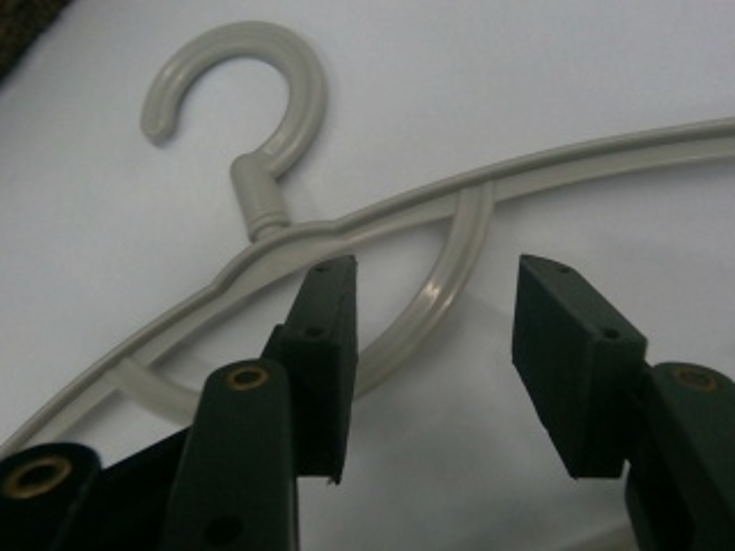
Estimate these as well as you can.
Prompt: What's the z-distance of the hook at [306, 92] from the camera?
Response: 162mm

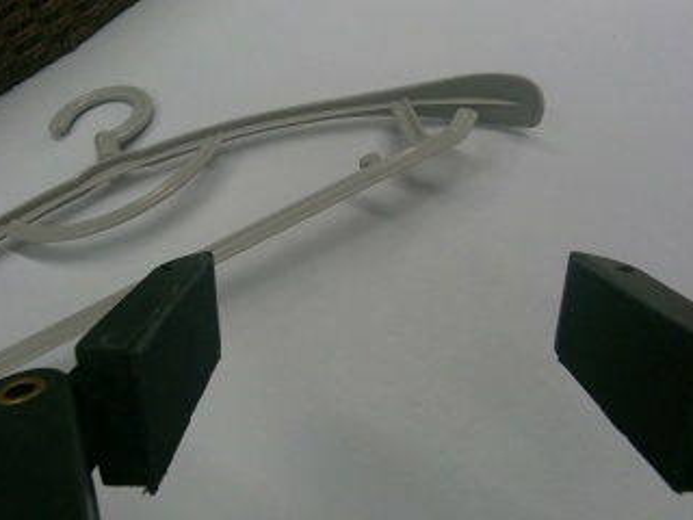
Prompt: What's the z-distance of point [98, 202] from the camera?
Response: 258mm

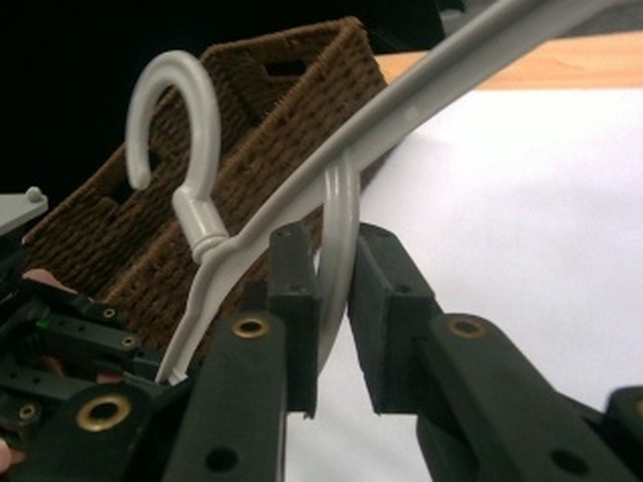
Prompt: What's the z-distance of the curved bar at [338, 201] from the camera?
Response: 96mm

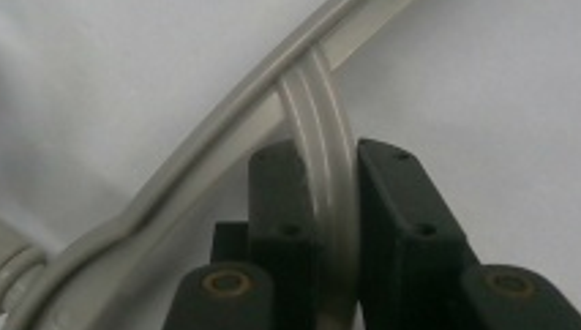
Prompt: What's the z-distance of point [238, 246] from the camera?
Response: 85mm

